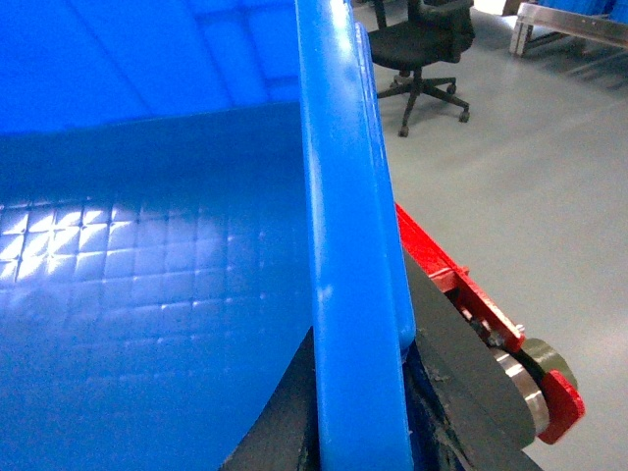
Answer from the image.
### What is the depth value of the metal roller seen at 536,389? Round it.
39 cm

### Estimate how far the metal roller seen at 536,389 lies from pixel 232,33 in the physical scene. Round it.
41 cm

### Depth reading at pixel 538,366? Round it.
40 cm

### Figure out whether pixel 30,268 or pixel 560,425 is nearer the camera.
Pixel 30,268

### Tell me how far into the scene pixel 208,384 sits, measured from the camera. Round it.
22 cm

